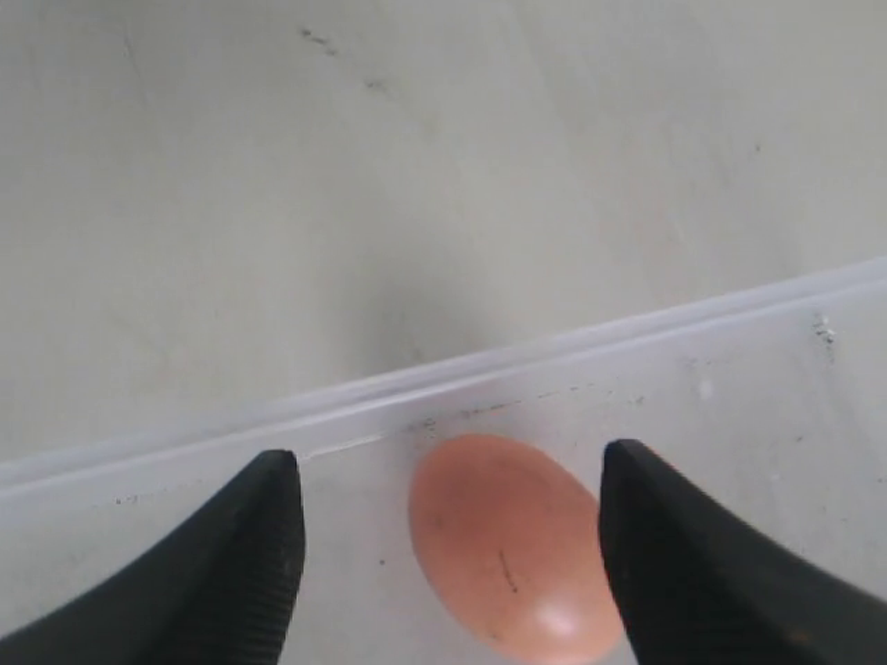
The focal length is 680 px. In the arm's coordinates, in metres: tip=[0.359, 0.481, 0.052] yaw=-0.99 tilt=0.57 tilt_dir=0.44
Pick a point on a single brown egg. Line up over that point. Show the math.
Single brown egg: pixel (510, 546)
Going straight down, the gripper lands at: (430, 486)
Error right in the picture: about 0.017 m
Error up in the picture: about -0.011 m
Picture right, in the arm's axes = (cos(yaw), sin(yaw)) = (cos(-0.99), sin(-0.99)) = (0.549, -0.836)
Picture up, in the arm's axes = (-sin(yaw), cos(yaw)) = (0.836, 0.549)
Move = error right * picture right + error up * picture up = 0.017 * (0.549, -0.836) + (-0.011) * (0.836, 0.549) = (0.000, -0.020) m
Target = tip + move = (0.359, 0.481) + (0.000, -0.020) = (0.359, 0.461) m
Length of the move = sqrt(0.000^2 + (-0.020)^2) = 0.02000 m
Already lined up (within 0.02 m)? 0.02000 >= 0.02, so no
